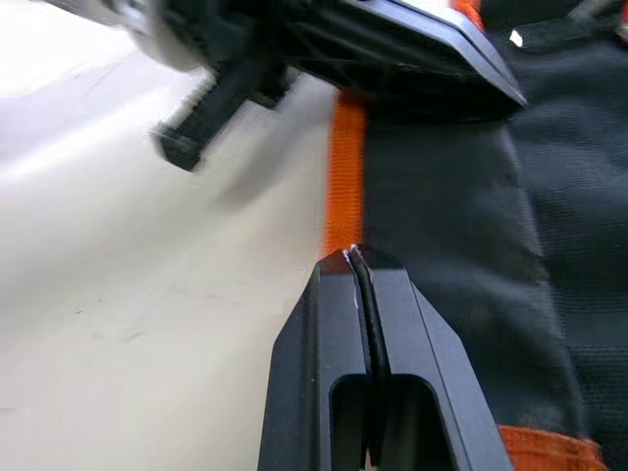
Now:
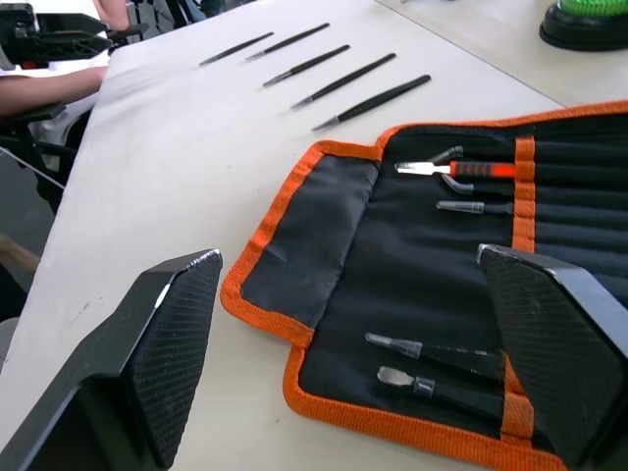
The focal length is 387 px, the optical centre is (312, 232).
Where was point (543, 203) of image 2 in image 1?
out of view
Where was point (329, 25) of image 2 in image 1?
out of view
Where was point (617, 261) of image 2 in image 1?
out of view
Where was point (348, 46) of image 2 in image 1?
out of view
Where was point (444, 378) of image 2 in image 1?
out of view
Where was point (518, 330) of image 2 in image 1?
on the gripper
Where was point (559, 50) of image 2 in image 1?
out of view
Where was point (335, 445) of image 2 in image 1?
out of view
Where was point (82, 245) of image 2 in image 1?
out of view
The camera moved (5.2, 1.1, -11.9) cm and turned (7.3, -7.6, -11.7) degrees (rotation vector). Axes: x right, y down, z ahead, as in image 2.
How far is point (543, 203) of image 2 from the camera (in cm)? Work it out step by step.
Match in image 1: out of view, so can't triangulate
Depth by eye ≈ 20.2 cm
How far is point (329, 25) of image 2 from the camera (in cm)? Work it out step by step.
Match in image 1: out of view, so can't triangulate
Depth by eye ≈ 49.0 cm
